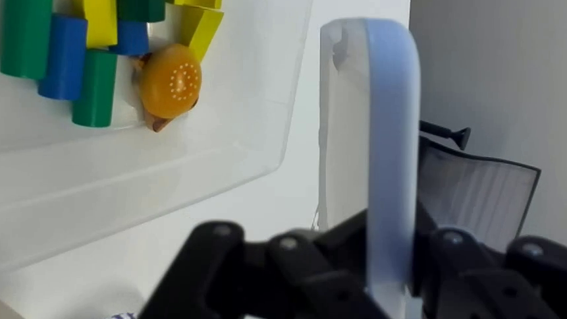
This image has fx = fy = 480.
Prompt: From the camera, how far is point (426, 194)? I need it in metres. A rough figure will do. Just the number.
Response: 2.8

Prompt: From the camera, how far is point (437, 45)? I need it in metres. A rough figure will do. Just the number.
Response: 2.8

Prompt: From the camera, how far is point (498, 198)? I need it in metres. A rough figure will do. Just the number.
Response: 2.7

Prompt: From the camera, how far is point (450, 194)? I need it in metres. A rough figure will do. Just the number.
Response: 2.7

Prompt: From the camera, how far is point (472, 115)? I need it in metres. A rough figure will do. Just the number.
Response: 2.8

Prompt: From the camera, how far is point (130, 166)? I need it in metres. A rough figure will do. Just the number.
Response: 0.5

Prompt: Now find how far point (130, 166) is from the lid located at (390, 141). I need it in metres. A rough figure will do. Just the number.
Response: 0.4

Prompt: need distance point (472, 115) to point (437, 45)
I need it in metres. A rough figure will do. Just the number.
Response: 0.5

